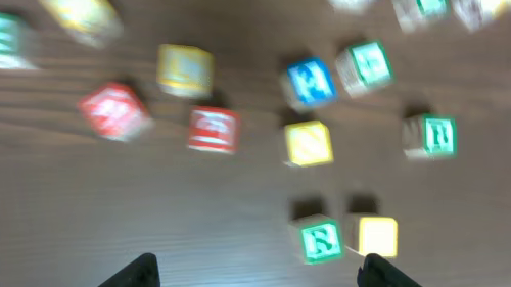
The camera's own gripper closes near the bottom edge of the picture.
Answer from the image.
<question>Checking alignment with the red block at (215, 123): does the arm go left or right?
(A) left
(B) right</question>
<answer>A</answer>
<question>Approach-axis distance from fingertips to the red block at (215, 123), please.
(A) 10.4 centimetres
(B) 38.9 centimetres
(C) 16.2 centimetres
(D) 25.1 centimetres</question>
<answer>C</answer>
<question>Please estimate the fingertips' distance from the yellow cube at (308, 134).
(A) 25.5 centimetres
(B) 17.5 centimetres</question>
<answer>B</answer>
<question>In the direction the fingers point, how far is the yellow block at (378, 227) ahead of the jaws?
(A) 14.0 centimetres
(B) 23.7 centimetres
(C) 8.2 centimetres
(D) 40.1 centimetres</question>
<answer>A</answer>
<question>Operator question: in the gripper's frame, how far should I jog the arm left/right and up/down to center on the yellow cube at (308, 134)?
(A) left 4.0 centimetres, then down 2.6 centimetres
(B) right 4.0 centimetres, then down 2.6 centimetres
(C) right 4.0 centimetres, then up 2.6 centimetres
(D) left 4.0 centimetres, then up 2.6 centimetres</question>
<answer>B</answer>
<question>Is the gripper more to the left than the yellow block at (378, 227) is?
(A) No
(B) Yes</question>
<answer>B</answer>
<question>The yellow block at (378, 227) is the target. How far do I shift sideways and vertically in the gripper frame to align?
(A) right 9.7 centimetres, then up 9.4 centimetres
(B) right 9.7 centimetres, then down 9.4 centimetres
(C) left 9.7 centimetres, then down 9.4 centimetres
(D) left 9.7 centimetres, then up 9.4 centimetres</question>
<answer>B</answer>
